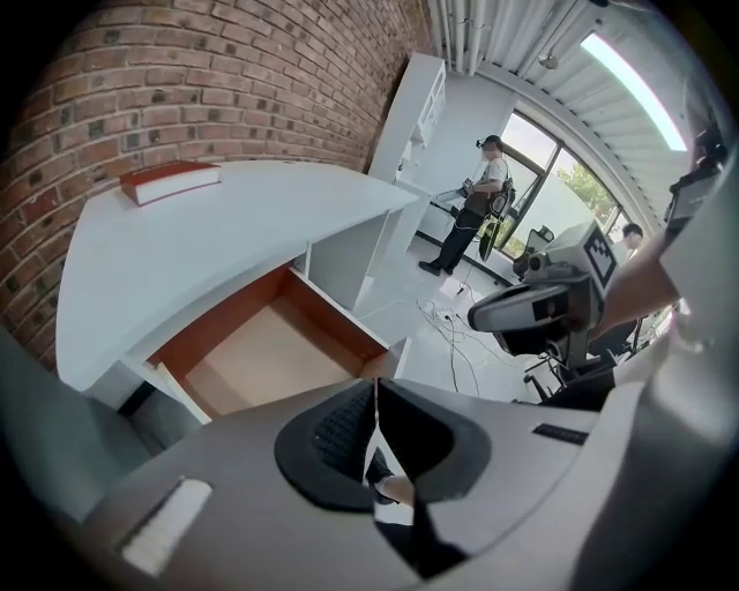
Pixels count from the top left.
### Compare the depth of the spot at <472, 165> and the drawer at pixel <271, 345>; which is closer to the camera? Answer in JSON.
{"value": "drawer at pixel <271, 345>"}

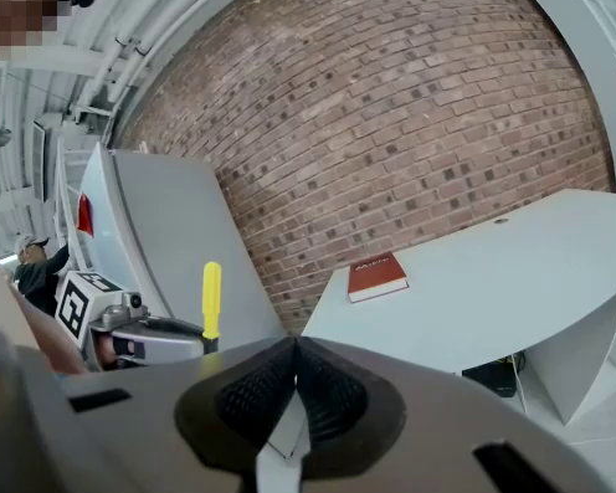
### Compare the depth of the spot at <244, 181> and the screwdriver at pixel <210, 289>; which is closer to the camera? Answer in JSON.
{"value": "screwdriver at pixel <210, 289>"}

